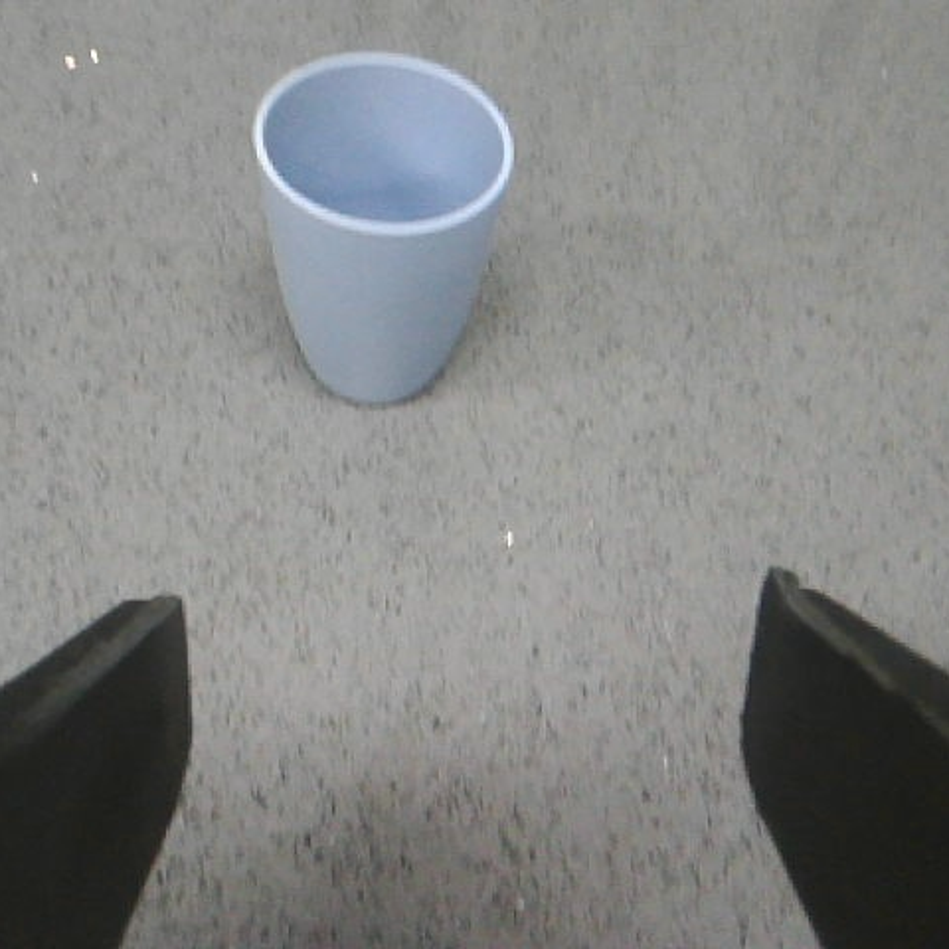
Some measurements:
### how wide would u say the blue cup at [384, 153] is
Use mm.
Close to 71 mm.

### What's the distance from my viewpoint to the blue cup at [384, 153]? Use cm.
About 34.2 cm from the camera.

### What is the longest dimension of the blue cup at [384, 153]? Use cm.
around 11.7 cm

